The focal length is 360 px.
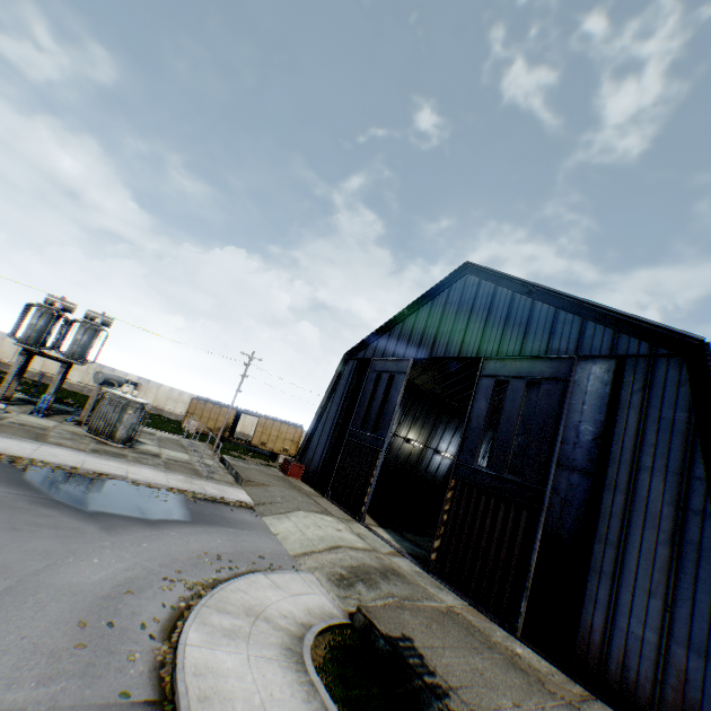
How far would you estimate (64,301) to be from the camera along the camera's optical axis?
2470 centimetres

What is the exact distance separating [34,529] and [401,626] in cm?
1076

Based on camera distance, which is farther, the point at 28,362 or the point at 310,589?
the point at 28,362

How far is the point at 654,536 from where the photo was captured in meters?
10.8

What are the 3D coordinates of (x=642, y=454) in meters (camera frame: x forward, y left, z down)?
(11.84, -9.41, 3.24)

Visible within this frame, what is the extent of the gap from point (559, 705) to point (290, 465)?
71.0ft

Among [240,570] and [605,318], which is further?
[605,318]

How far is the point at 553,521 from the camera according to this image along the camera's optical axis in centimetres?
1317

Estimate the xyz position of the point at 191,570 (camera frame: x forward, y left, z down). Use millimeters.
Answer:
(10904, 4962, 6509)

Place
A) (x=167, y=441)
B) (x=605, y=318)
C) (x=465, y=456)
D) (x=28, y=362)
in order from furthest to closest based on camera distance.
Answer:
(x=167, y=441) → (x=28, y=362) → (x=465, y=456) → (x=605, y=318)

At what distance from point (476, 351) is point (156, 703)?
17673 millimetres

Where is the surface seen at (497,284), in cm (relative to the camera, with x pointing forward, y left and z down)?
(2002, -785, -389)

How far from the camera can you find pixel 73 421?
23947 millimetres

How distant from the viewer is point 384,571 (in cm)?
1447

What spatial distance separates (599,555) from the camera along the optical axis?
38.4 ft

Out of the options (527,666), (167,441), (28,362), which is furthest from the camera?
(167,441)

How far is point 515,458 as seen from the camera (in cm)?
1530

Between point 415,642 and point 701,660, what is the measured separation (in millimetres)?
7189

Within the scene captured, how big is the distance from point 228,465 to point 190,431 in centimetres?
1535

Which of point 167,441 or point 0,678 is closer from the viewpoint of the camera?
point 0,678

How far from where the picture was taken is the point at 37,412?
2227 cm

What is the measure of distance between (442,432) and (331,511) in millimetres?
19388

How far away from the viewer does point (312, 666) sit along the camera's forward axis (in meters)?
8.17
